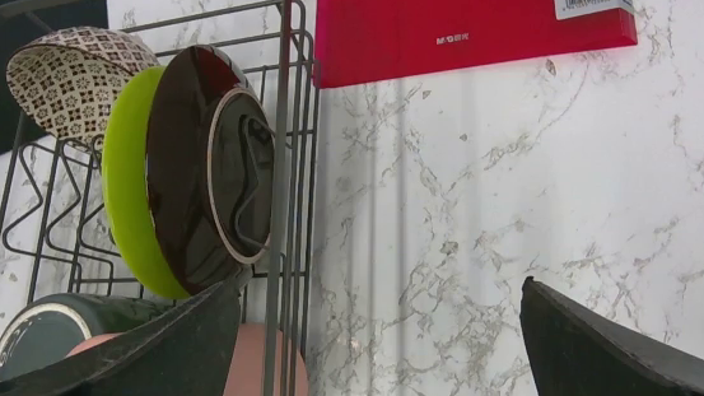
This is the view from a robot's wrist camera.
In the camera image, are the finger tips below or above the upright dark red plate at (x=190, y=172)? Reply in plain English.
The finger tips appear below the upright dark red plate at (x=190, y=172) in the camera image.

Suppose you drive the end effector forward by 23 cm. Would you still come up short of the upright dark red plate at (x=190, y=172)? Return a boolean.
false

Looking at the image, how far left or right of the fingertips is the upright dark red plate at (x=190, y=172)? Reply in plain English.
It's 10.1 cm to the left.

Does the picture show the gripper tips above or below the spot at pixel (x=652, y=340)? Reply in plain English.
In the picture, the gripper tips are above the spot at pixel (x=652, y=340).

